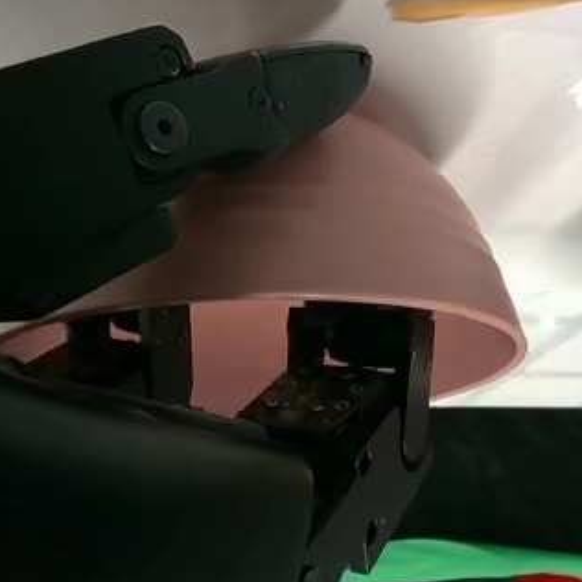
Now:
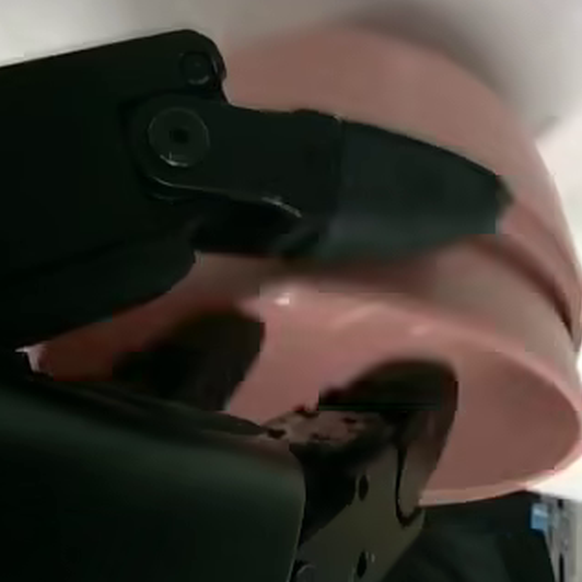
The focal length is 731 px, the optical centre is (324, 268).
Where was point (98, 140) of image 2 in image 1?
on the gripper
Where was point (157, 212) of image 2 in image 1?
on the gripper
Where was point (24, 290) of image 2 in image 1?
on the gripper
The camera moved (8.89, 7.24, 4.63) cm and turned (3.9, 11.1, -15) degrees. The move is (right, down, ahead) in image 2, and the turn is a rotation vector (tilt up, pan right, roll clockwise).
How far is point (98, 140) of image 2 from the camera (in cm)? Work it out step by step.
Same point in image 1: it moves with the camera, so can't triangulate
Depth ~ 8.1 cm
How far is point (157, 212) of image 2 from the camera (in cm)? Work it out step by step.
Same point in image 1: it moves with the camera, so can't triangulate
Depth ~ 8.4 cm
